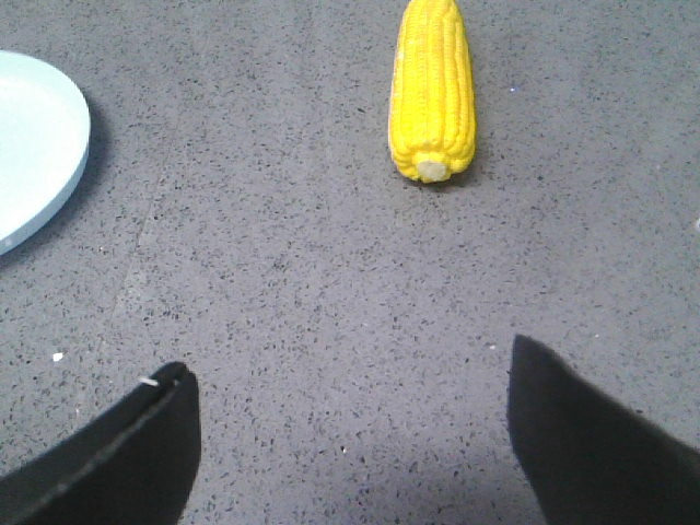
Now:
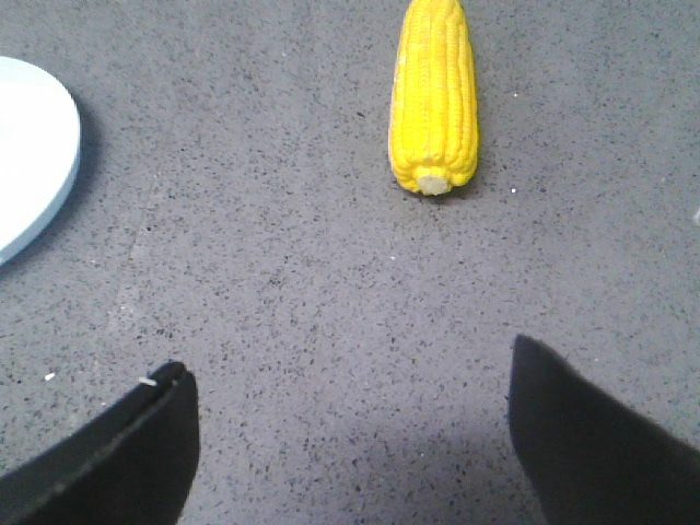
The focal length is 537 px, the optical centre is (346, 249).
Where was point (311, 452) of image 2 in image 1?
[315, 425]
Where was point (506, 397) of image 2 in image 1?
[508, 372]
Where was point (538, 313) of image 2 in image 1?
[538, 292]
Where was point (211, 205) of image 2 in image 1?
[216, 195]
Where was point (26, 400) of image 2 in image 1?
[35, 379]
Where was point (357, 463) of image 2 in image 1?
[361, 435]
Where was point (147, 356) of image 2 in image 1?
[153, 336]
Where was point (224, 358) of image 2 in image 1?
[229, 337]
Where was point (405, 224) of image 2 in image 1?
[405, 211]
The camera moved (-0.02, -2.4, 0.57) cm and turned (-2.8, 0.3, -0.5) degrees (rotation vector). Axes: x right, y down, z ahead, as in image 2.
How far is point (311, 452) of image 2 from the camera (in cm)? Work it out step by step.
In image 1: (315, 425)
Lens distortion: small
With the camera's turn undone = (315, 425) rotated by (2.8, -0.3, 0.5) degrees = (311, 396)
Disparity in y = 396 - 452 = -56 px
Pixels from centre = 396 - 249 = 147 px
Depth = (focal length * move down - pixels from centre * move ahead) / disparity = (537 * (-2.4) - 147 * 0.57) / (-56) = (-1288.8 - 83.79) / (-56) = -1372.59 / (-56) = 24.5 cm
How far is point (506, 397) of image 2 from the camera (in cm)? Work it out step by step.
In image 1: (508, 372)
Lens distortion: small
With the camera's turn undone = (508, 372) rotated by (2.8, -0.3, 0.5) degrees = (502, 346)
Disparity in y = 346 - 397 = -51 px
Pixels from centre = 346 - 249 = 97 px
Depth = (focal length * move down - pixels from centre * move ahead) / disparity = (537 * (-2.4) - 97 * 0.57) / (-51) = (-1288.8 - 55.29) / (-51) = -1344.09 / (-51) = 26.4 cm
